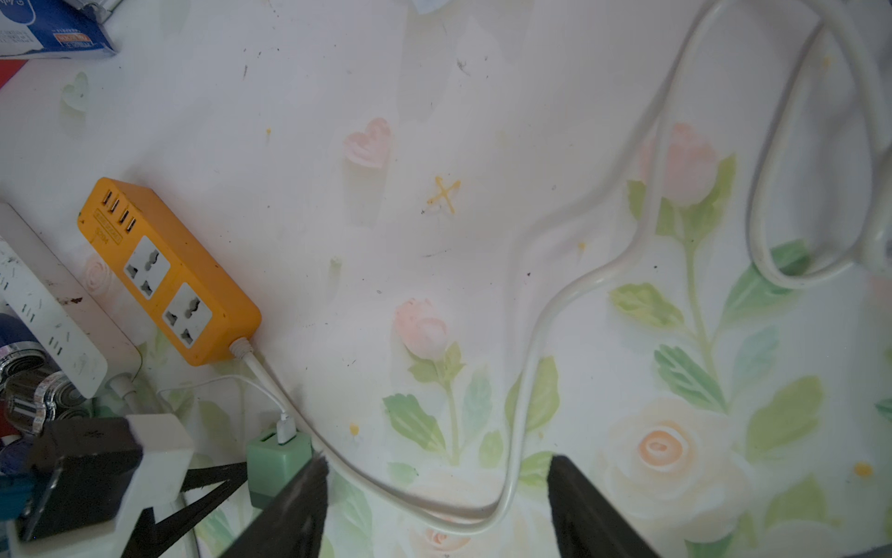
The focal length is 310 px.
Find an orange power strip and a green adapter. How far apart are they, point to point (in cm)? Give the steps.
Orange power strip: pixel (162, 264), depth: about 23.4 cm
Green adapter: pixel (277, 461), depth: about 21.6 cm
Difference in the image plane: about 16.0 cm
Depth difference = 23.4 - 21.6 = 1.8 cm
Straight-line distance = sqrt(difference in the image plane^2 + depth difference^2) = sqrt(16.0^2 + 1.8^2) = 16.1 cm
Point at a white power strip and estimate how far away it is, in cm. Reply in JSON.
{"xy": [94, 353], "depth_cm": 25.9}
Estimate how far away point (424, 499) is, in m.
0.227
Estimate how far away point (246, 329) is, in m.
0.242
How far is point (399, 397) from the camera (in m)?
0.229
